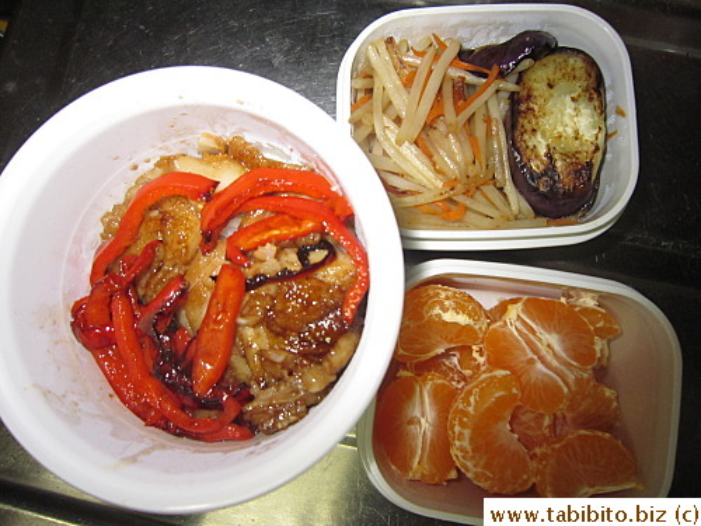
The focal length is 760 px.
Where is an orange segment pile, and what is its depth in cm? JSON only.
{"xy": [504, 396], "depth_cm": 30.0}
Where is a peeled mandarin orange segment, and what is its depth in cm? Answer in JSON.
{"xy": [489, 435], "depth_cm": 29.6}
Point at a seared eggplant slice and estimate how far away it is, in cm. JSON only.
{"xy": [558, 132], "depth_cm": 32.4}
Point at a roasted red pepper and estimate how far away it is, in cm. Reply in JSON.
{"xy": [265, 187], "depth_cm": 23.8}
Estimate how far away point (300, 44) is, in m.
0.37
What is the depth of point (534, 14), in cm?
34.1
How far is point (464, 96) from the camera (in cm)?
34.0
